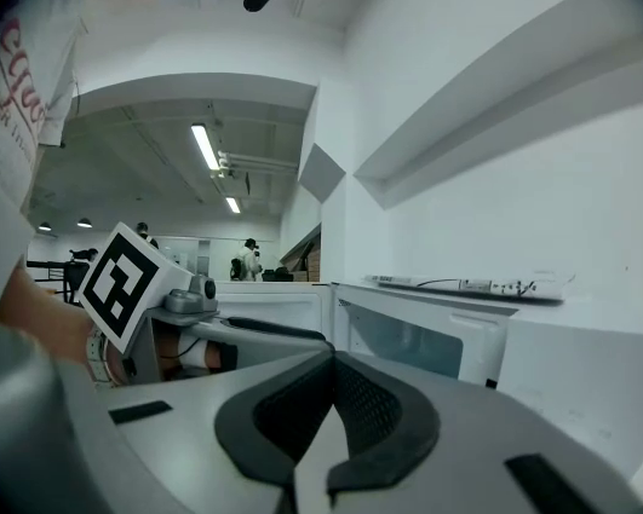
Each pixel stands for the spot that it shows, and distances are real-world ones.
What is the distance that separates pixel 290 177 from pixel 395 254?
3676mm

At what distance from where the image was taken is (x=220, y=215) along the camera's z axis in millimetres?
5237

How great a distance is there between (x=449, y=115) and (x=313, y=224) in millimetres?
1455

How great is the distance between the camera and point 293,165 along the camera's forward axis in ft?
10.23

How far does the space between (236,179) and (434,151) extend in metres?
4.11

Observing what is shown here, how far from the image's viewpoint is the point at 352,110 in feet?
2.74

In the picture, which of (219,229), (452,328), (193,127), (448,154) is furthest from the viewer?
(219,229)

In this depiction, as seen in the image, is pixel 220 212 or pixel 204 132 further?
pixel 220 212

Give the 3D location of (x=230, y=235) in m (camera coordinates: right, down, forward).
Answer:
(-2.736, -0.665, 5.267)

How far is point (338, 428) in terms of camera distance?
252 mm

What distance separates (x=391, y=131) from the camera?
0.51 m

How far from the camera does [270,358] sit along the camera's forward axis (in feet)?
0.39

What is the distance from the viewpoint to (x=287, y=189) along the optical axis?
4.33 metres

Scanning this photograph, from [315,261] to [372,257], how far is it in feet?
2.44

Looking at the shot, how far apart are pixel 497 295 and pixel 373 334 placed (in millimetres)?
374

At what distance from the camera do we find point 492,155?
1.081 ft

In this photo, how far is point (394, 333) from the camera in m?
0.45

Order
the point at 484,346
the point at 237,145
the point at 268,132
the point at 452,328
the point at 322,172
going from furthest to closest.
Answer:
the point at 237,145, the point at 268,132, the point at 322,172, the point at 452,328, the point at 484,346

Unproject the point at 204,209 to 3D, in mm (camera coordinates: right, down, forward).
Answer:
(-3621, -1462, 5124)

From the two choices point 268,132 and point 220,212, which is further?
point 220,212

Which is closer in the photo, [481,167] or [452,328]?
[452,328]

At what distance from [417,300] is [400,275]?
57.3 centimetres

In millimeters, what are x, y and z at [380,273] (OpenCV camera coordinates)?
(264, 75, 783)
